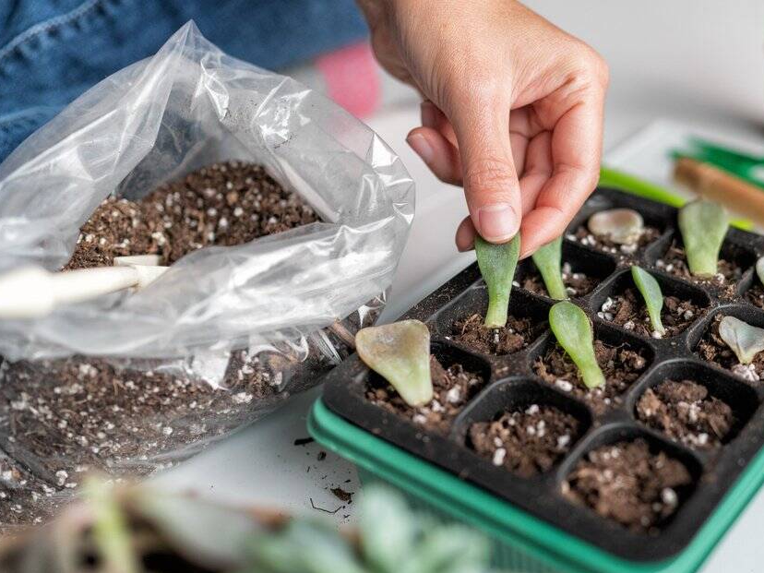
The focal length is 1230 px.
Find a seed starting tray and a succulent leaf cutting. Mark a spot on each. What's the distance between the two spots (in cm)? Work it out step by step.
Seed starting tray: at (611, 423), depth ≈ 39.1 cm
Succulent leaf cutting: at (497, 276), depth ≈ 43.2 cm
Offset across the image ≈ 6.3 cm
Depth offset = 43.2 - 39.1 = 4.1 cm
Total distance = sqrt(offset across the image^2 + depth offset^2) = sqrt(6.3^2 + 4.1^2) = 7.5 cm
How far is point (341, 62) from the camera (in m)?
0.634
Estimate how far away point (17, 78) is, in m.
0.518
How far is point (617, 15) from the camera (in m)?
0.789
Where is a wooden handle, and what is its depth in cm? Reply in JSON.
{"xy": [753, 203], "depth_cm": 56.1}
